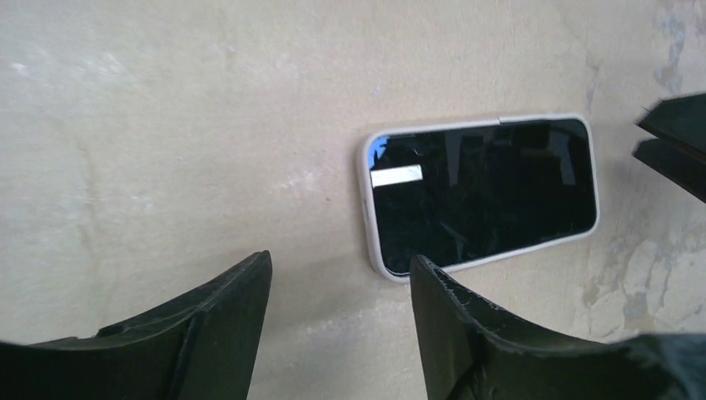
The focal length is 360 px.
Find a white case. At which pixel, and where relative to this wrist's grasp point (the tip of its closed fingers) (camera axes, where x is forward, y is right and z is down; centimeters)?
(367, 208), offset (3.0, 1.2, -2.1)

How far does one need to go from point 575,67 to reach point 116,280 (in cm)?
28.0

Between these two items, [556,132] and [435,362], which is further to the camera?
[556,132]

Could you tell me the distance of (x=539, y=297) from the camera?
220 millimetres

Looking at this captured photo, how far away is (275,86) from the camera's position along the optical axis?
0.546 feet

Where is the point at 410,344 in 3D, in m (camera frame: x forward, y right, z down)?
(0.191, 0.028, 0.076)

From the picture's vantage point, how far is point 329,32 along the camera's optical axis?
0.573 ft

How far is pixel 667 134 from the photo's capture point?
150mm

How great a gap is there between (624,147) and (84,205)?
31.3cm

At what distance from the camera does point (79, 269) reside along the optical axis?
14.2cm

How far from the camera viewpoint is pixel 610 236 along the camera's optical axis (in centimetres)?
24.0

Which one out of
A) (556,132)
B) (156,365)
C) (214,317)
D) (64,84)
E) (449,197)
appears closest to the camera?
(156,365)

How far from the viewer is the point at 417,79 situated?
19.1cm

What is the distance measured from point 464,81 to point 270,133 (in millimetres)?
113

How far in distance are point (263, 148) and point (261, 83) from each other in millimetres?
30

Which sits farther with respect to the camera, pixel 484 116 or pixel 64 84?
pixel 484 116

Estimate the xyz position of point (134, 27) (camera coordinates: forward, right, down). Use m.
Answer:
(0.147, -0.093, -0.073)

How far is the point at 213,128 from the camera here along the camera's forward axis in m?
0.158
